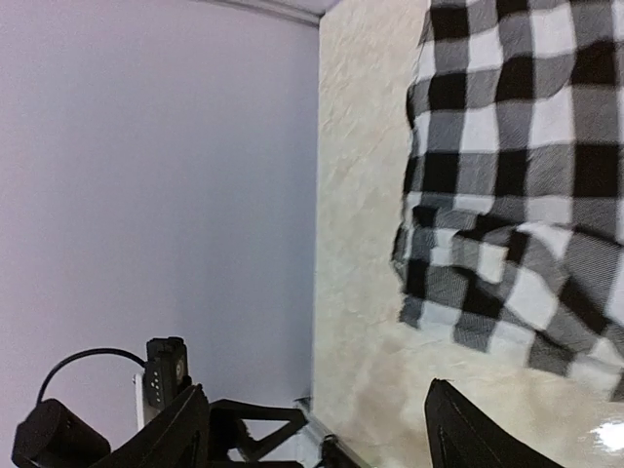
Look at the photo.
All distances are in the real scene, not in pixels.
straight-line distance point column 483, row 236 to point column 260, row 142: 38.9 centimetres
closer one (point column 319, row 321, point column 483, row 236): point column 483, row 236
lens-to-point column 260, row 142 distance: 51.6 centimetres
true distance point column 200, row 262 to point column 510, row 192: 41.3 centimetres
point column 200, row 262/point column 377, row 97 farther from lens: point column 200, row 262
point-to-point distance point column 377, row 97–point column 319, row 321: 33.8 centimetres
